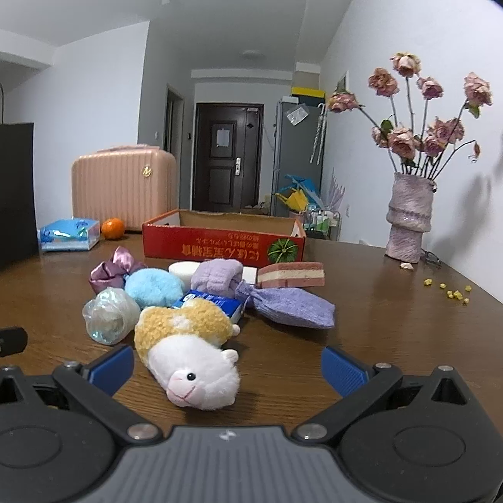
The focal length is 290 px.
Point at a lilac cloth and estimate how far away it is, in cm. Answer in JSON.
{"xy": [286, 306], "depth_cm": 33.0}
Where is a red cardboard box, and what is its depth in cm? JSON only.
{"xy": [181, 235], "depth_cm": 55.8}
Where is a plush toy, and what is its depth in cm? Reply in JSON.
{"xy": [177, 343], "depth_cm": 22.9}
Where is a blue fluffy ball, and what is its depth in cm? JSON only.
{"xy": [149, 287], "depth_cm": 37.3}
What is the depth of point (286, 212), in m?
3.149
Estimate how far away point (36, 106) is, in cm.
254.5
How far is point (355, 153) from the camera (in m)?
1.781
